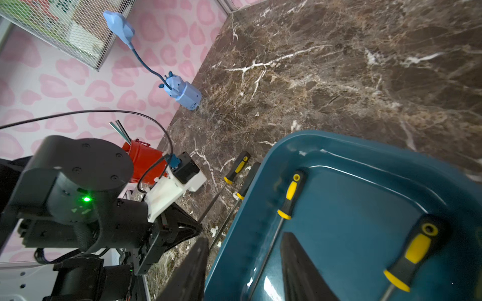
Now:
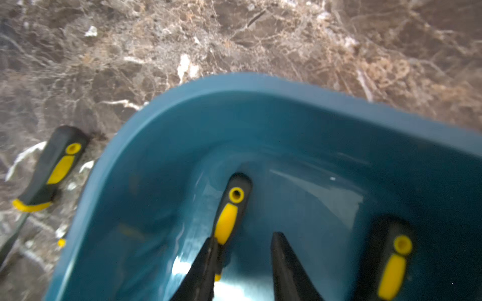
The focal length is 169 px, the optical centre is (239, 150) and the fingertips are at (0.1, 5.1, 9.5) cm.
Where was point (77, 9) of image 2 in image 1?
[253, 106]
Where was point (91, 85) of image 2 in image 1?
[254, 135]
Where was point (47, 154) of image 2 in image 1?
[235, 162]
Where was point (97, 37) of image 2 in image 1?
[259, 116]
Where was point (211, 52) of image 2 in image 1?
[307, 118]
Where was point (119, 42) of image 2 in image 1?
[267, 117]
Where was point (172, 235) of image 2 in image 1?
[280, 199]
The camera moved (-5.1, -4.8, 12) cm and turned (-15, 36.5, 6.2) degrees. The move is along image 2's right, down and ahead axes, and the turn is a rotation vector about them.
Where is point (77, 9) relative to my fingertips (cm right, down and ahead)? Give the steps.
In image 1: (253, 106)
Lens distortion: small
Corrected for the turn = (253, 106) rotated by (15, -36.5, -6.2) degrees = (117, 43)
Parallax in x = 117 - 77 = 40 px
Pixels from centre = 117 - 239 = -122 px
Depth = (focal length * move right - pixels from centre * move ahead) / parallax = (169 * (-5.1) - (-122) * 12) / 40 = (-861.9 - (-1464)) / 40 = 602.1 / 40 = 15.1 cm
Right of the camera ~ -14.5 cm
Down from the camera ~ -11.9 cm
From the fingertips = (right, down, depth) - fingertips = (-14.5, -11.9, 15.1) - (0.1, 5.1, 9.5) = (-14.6, -17.0, 5.6) cm
Between the fingers? no
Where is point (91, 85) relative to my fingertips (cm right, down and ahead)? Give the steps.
In image 1: (254, 135)
Lens distortion: small
Corrected for the turn = (254, 135) rotated by (15, -36.5, -6.2) degrees = (127, 85)
Parallax in x = 127 - 91 = 36 px
Pixels from centre = 127 - 239 = -112 px
Depth = (focal length * move right - pixels from centre * move ahead) / parallax = (169 * (-5.1) - (-112) * 12) / 36 = (-861.9 - (-1344)) / 36 = 482.1 / 36 = 13.4 cm
Right of the camera ~ -11.8 cm
Down from the camera ~ -4.8 cm
From the fingertips = (right, down, depth) - fingertips = (-11.8, -4.8, 13.4) - (0.1, 5.1, 9.5) = (-11.9, -9.9, 3.9) cm
Between the fingers? no
